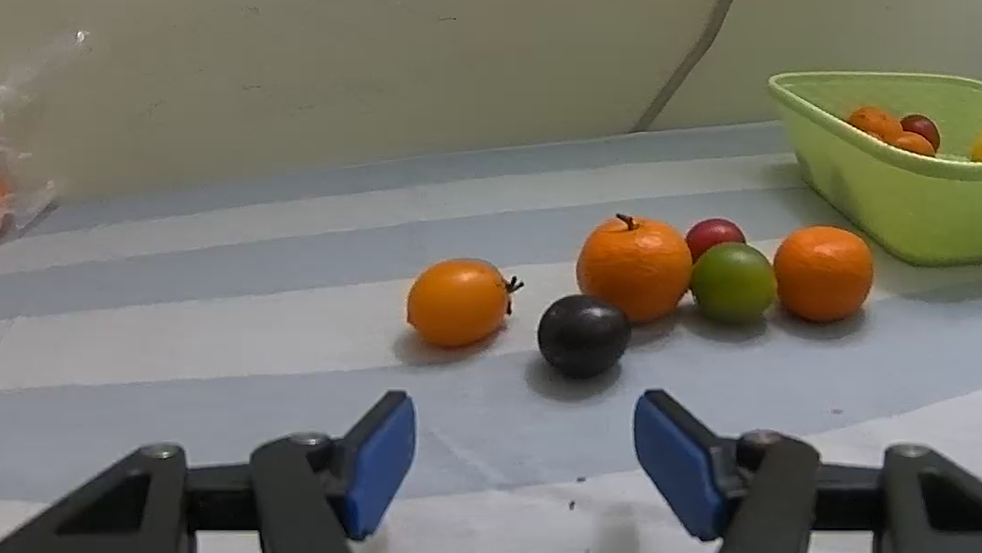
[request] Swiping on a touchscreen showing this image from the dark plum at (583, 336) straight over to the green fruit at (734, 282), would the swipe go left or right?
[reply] Right.
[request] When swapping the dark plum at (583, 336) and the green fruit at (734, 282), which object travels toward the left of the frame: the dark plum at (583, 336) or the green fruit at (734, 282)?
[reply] The green fruit.
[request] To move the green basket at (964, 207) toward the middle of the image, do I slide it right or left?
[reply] Left.
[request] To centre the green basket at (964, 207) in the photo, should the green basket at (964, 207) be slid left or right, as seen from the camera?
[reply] Left.
